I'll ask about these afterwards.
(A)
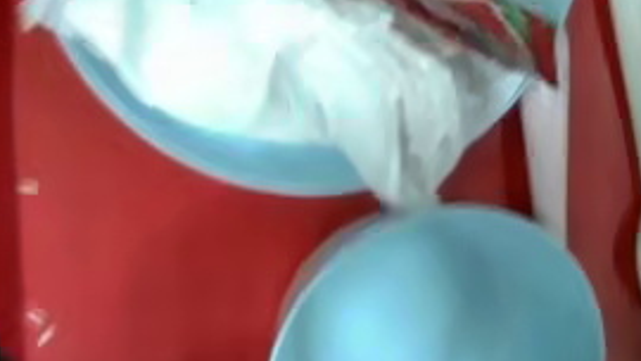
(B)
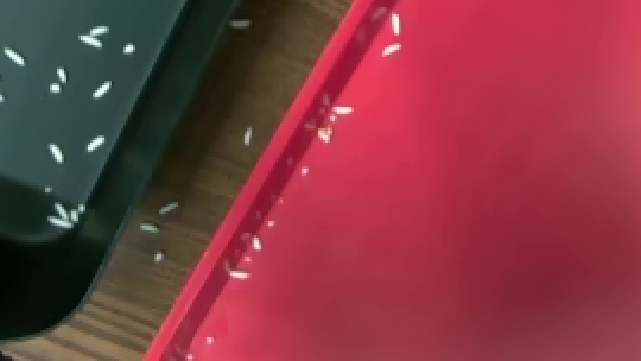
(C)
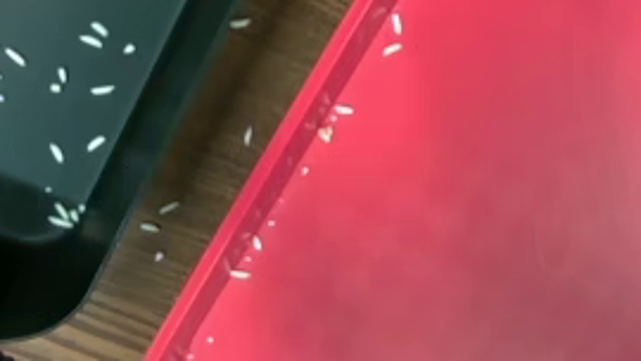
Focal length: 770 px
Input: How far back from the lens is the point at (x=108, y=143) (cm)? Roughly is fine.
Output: 24
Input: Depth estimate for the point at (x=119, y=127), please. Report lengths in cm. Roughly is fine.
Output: 24
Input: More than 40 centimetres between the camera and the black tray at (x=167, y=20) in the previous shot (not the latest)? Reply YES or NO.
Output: NO
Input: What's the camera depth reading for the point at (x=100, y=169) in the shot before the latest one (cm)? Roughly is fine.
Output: 25
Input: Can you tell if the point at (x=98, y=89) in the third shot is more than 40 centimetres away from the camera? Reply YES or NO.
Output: NO
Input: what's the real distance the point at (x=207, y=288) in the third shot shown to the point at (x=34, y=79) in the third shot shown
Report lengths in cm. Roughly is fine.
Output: 9
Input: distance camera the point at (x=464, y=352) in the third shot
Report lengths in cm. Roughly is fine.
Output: 29
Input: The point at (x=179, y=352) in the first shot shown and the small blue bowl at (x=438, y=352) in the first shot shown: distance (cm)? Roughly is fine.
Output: 10
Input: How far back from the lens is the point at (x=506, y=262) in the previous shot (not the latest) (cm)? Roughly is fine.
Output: 28
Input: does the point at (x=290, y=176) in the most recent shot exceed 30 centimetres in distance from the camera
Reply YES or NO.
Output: NO
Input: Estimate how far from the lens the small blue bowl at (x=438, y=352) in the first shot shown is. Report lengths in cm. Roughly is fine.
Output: 30
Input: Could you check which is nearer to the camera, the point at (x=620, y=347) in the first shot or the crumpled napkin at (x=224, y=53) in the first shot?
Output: crumpled napkin at (x=224, y=53) in the first shot
